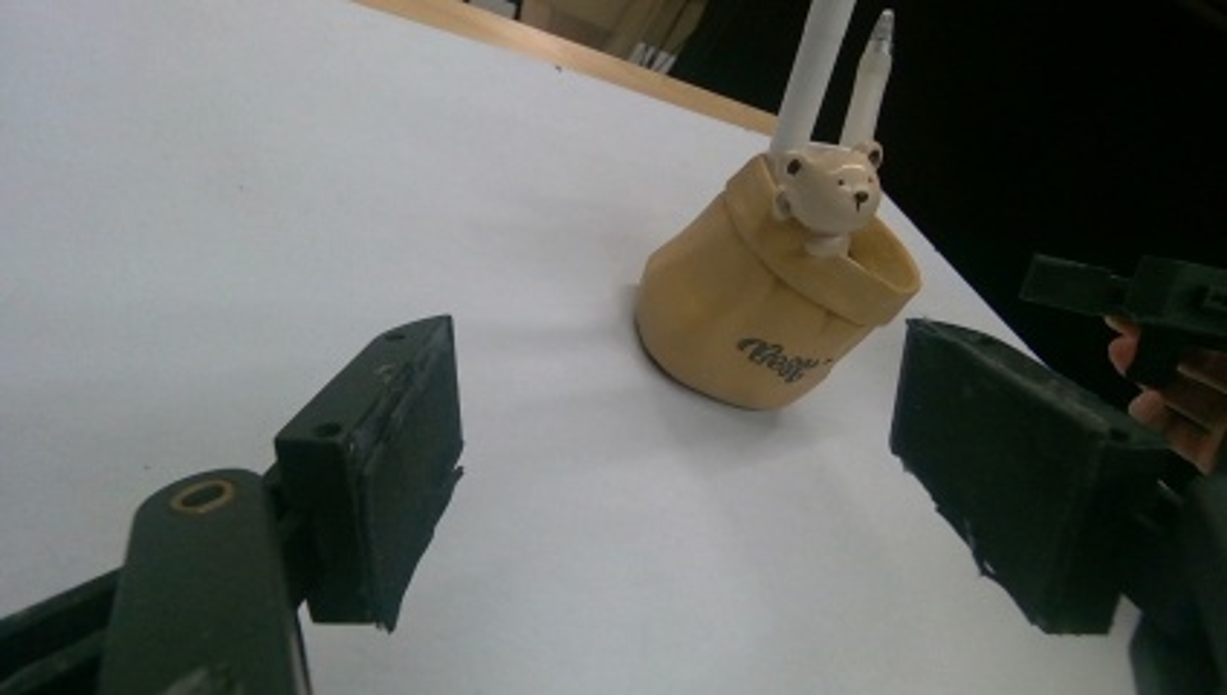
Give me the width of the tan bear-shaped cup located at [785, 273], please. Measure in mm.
95
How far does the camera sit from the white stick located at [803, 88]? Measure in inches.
8.3
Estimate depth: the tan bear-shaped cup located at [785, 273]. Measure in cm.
20.5
